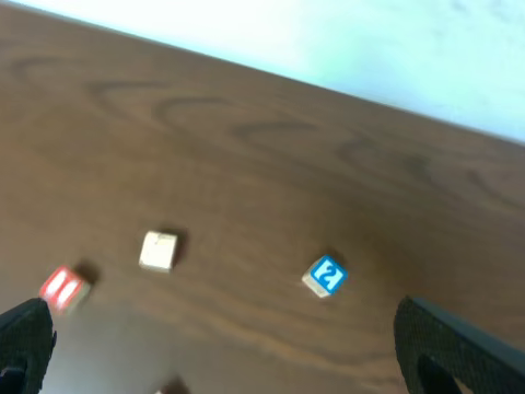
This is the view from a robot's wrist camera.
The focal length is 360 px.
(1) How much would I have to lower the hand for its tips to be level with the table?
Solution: 286 millimeters
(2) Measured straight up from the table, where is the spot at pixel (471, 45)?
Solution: 102 millimeters
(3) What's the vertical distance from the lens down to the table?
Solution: 386 millimeters
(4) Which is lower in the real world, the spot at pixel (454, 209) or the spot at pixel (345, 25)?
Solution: The spot at pixel (454, 209)
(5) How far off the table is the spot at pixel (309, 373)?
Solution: 0 millimeters
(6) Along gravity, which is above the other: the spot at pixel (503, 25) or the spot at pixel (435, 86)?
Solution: The spot at pixel (503, 25)
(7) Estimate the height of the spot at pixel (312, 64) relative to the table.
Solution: 15 millimeters
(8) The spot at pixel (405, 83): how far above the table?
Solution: 27 millimeters
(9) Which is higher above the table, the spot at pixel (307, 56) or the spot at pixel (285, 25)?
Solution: The spot at pixel (285, 25)
